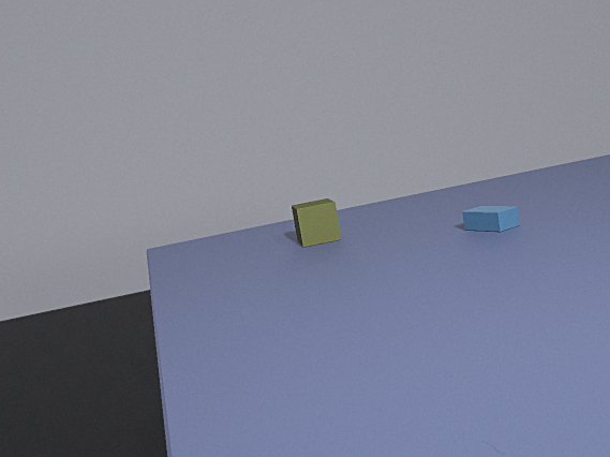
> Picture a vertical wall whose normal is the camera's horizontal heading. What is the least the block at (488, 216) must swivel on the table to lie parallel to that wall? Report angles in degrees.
56°
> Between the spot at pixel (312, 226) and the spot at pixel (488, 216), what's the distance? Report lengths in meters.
0.16 metres
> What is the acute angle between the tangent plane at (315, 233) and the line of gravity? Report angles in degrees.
0°
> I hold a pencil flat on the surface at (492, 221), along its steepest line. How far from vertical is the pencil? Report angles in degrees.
0°
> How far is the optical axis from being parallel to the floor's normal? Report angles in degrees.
81°
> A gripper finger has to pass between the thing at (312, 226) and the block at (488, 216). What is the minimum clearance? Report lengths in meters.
0.12 metres
